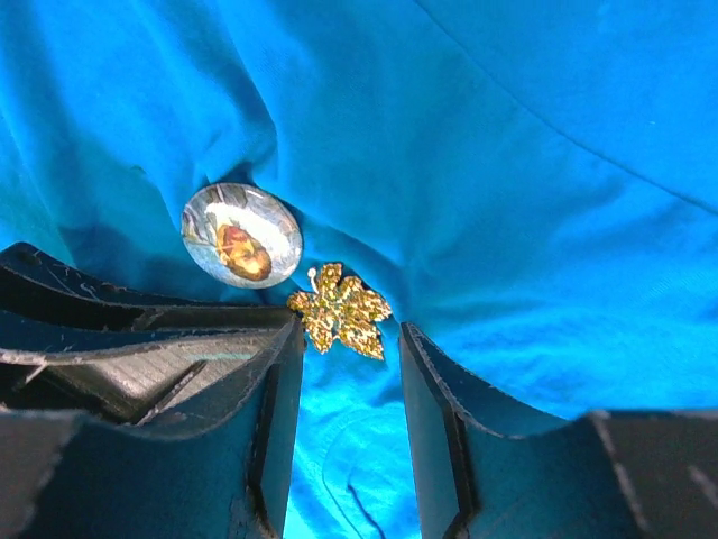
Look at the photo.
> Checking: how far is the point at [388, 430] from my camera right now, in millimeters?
199 mm
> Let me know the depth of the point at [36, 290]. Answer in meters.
0.166 m
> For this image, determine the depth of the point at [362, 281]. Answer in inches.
6.2 in
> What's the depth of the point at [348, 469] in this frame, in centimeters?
22.9 cm
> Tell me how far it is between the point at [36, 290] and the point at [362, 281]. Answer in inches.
4.9 in
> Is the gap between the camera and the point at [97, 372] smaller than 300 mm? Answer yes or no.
yes
